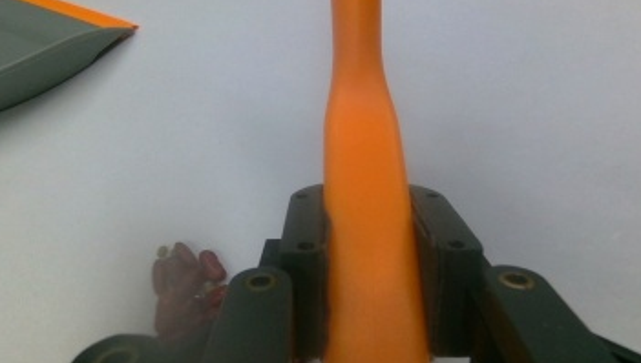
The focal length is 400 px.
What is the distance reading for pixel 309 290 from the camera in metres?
0.077

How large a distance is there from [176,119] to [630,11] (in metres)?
0.270

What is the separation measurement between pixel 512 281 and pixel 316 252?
3.6 centimetres

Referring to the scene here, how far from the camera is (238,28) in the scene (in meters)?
0.256

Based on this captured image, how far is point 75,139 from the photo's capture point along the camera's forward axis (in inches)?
8.45

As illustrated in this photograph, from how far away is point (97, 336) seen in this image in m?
0.154

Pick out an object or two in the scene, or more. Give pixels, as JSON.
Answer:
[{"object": "handle", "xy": [362, 141]}]

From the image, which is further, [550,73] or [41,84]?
[41,84]

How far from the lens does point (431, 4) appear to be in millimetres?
252

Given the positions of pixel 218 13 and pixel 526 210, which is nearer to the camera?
pixel 526 210

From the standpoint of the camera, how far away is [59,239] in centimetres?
18.1

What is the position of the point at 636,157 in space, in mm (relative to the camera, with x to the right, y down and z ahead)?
(145, -11, 178)

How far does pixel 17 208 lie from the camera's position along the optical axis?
19.3 cm

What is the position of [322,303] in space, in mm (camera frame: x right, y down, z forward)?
(0, 24, 78)

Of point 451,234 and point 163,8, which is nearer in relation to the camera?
point 451,234

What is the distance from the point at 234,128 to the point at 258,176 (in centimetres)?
3.4

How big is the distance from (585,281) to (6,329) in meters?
0.230

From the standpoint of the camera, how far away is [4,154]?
21.4 cm
